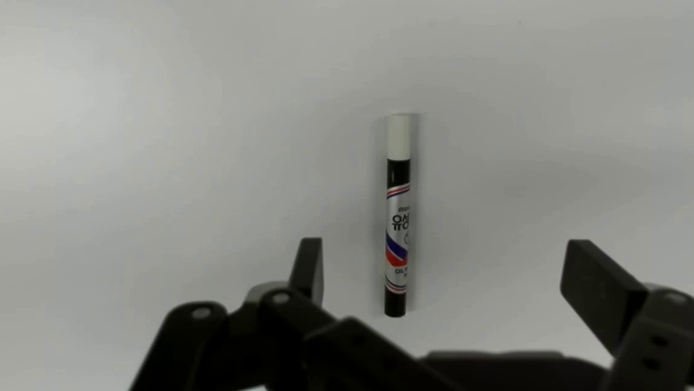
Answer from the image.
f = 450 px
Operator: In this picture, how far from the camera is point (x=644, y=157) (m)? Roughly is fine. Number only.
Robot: 0.29
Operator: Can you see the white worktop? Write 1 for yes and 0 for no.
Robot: 1
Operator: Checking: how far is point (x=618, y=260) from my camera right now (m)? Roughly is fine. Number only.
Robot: 0.31
